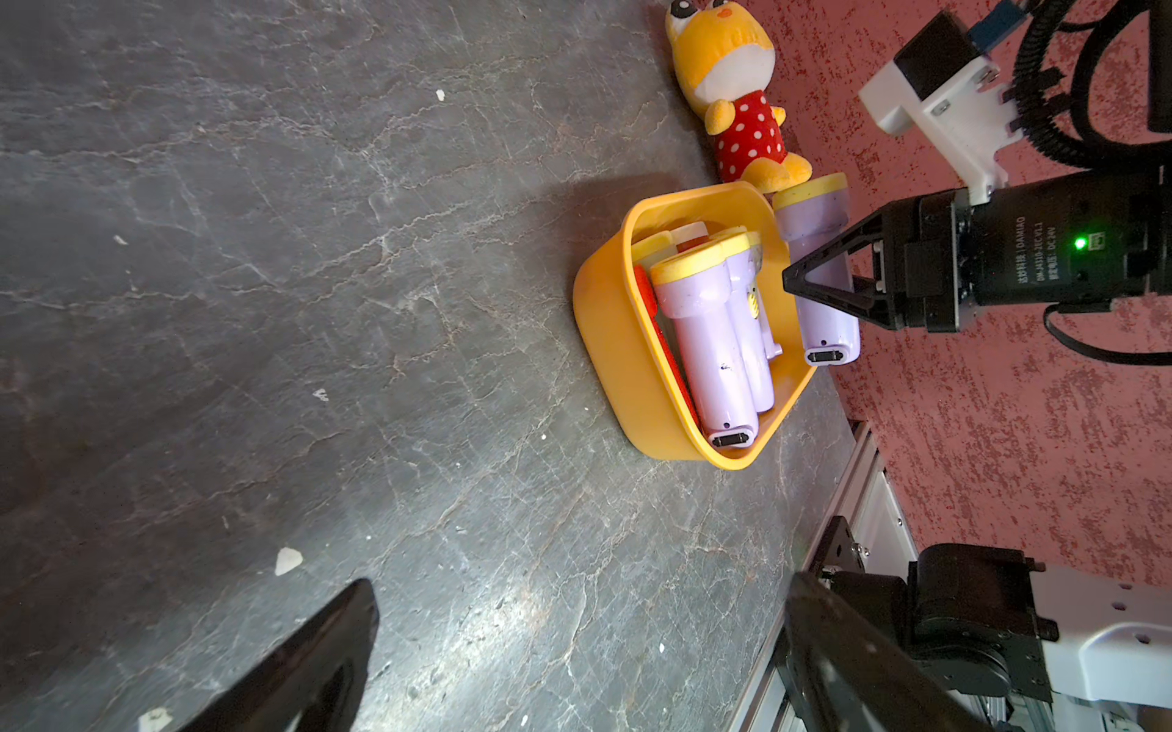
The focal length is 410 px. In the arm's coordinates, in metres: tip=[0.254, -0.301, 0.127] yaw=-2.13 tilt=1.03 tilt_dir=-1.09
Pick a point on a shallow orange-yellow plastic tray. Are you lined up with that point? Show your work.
Shallow orange-yellow plastic tray: pixel (608, 343)
Spot straight below the gripper: (410, 565)
Gap right in the image ≈ 0.090 m
Gap up in the image ≈ 0.112 m
Image right, in the arm's axes = (cos(yaw), sin(yaw)) = (cos(-2.13), sin(-2.13)) = (-0.531, -0.848)
Image up, in the arm's axes = (-sin(yaw), cos(yaw)) = (0.848, -0.531)
Move = gap right × image right + gap up × image up = 0.090 × (-0.531, -0.848) + 0.112 × (0.848, -0.531) = (0.047, -0.136) m
Target = tip + move = (0.254, -0.301) + (0.047, -0.136) = (0.301, -0.437) m
Length of the move = √(0.047² + (-0.136)²) = 0.144 m
Lined up (within 0.02 m)? 0.144 ≥ 0.02, so no
